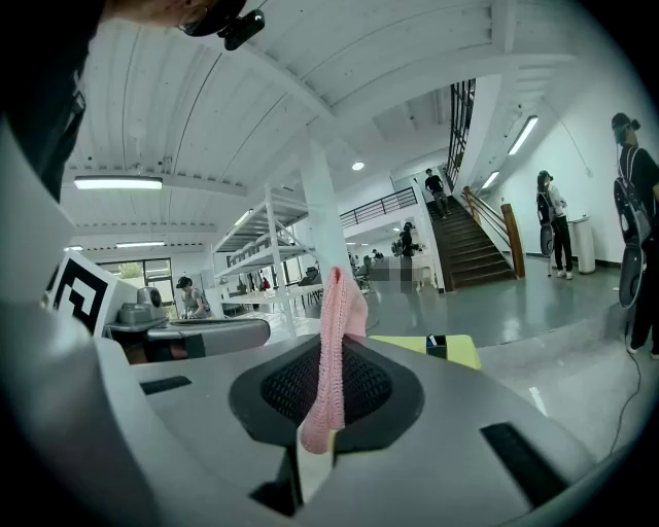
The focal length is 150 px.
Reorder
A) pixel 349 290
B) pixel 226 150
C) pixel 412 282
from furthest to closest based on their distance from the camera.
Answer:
pixel 412 282 > pixel 226 150 > pixel 349 290

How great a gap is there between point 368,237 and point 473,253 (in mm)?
4404

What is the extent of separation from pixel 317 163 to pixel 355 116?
67.4 centimetres

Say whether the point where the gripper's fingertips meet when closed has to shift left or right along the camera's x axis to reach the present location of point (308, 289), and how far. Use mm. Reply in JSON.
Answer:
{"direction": "left", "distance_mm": 214}

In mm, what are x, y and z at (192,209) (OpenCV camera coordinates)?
(-2942, -1000, 2560)

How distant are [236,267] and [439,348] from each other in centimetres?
202.1

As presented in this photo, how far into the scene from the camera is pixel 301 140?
1.65 meters

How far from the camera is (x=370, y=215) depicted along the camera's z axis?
672.1 centimetres

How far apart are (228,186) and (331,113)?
2.00 meters

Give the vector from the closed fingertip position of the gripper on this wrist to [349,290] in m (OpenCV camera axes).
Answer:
(0.020, -0.029, 0.003)

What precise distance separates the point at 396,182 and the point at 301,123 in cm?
554.2

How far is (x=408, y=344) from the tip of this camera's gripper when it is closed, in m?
0.90

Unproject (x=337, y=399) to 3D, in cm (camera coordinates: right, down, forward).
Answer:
(0.4, 9.1, 7.9)

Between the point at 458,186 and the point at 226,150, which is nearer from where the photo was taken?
the point at 226,150

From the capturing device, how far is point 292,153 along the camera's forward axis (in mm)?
1745

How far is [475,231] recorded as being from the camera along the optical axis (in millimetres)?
3018

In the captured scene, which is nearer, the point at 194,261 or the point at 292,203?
the point at 292,203

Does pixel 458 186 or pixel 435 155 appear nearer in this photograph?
pixel 458 186

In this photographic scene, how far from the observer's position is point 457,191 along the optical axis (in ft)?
12.97

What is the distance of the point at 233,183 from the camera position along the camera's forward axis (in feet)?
7.55

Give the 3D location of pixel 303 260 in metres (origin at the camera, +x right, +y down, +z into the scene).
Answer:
(-1.234, 0.178, 6.719)

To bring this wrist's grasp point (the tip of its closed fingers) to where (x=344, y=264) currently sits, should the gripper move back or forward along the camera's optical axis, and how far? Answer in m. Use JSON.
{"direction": "forward", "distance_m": 1.429}

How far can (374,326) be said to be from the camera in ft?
6.55

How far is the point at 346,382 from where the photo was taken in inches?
3.24

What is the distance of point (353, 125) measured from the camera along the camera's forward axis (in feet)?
4.76

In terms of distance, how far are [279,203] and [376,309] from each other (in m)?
2.35

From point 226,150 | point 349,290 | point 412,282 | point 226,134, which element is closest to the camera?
point 349,290
